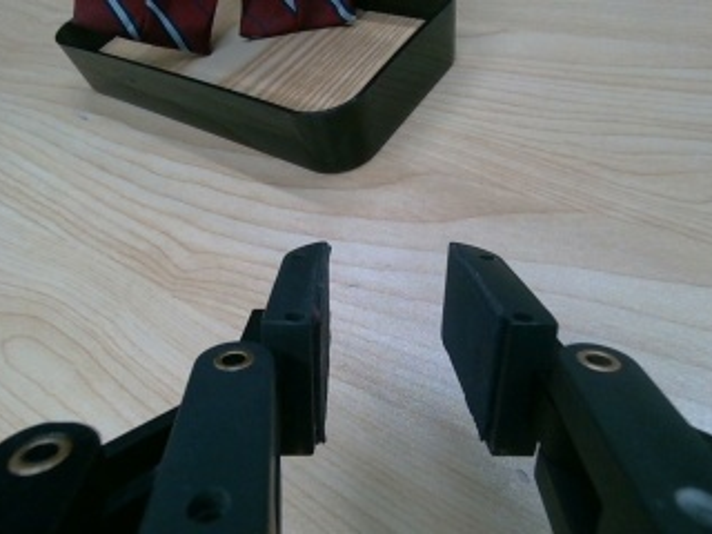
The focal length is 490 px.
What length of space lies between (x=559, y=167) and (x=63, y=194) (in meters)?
0.214

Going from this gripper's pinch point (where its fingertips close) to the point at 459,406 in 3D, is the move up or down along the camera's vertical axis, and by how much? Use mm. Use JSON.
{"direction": "down", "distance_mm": 31}

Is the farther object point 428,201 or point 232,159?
point 232,159

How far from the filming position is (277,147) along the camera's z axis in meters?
0.198

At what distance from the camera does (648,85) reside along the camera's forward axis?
0.610ft

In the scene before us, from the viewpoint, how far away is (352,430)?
0.440 ft

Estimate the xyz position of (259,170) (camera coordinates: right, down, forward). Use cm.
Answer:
(-4.1, -4.1, 20.3)

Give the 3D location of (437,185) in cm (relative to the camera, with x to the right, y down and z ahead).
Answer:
(3.0, -3.0, 17.8)

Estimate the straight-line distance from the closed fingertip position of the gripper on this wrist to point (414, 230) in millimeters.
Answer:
61

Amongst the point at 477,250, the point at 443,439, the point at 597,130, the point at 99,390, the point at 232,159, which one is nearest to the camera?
the point at 477,250

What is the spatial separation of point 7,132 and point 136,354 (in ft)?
0.626

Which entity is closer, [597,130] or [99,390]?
[99,390]

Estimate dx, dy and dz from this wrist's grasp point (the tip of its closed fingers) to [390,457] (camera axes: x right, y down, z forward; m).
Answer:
(0.002, 0.044, 0.016)

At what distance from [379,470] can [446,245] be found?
0.243ft

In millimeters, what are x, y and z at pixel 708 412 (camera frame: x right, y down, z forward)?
(86, 36, 119)

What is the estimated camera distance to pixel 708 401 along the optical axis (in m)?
0.120

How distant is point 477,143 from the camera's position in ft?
0.611

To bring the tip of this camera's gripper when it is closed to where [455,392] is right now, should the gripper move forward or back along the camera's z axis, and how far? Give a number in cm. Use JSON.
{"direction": "forward", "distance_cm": 2.2}

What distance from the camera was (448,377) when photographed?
0.137m

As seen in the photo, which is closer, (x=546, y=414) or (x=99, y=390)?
(x=546, y=414)

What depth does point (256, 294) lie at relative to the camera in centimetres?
16.7

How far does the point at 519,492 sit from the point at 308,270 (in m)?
0.078

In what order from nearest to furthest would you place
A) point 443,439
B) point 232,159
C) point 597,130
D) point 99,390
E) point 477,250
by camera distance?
1. point 477,250
2. point 443,439
3. point 99,390
4. point 597,130
5. point 232,159

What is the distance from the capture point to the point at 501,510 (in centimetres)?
11.6

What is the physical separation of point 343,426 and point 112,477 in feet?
0.268

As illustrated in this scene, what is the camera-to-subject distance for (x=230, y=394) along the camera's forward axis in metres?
0.062

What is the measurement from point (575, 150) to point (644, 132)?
0.025m
